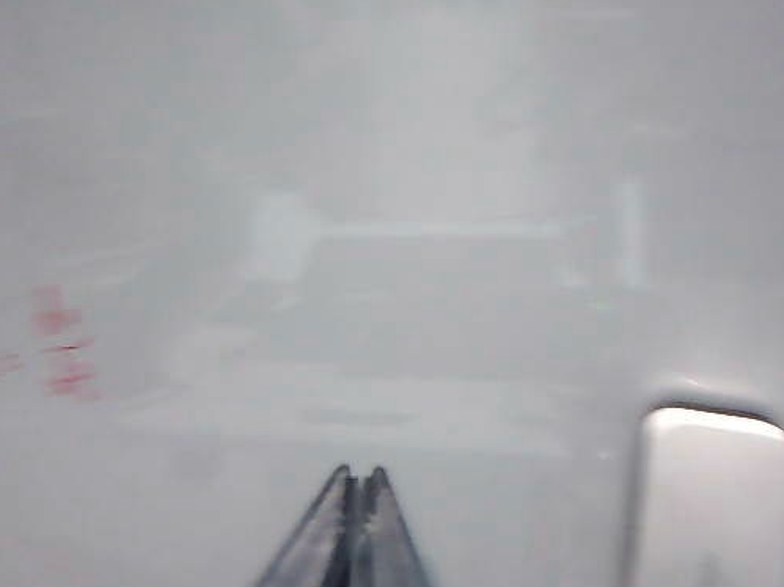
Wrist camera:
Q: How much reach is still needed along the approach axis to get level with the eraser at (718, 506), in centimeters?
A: Approximately 15.0 cm.
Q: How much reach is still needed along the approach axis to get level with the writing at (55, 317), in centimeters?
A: Approximately 22.9 cm.
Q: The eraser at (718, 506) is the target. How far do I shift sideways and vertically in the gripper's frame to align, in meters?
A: Right 0.137 m, down 0.199 m.
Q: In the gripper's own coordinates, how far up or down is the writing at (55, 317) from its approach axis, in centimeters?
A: Down 16.0 cm.
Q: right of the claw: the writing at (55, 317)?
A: No.
